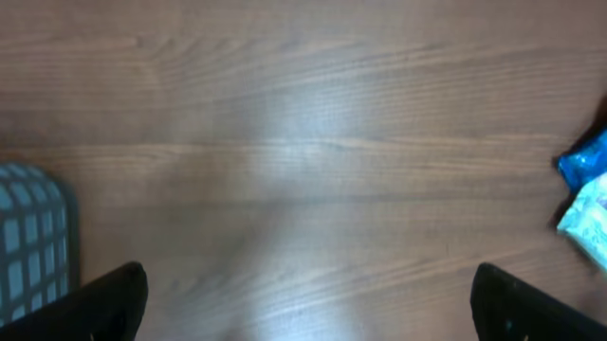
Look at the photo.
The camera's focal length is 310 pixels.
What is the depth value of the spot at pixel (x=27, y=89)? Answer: 33.6 cm
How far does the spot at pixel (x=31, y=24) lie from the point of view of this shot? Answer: 33.3 cm
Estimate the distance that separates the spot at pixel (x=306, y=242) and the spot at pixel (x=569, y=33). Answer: 46.1 cm
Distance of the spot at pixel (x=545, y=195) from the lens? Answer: 43.1 cm
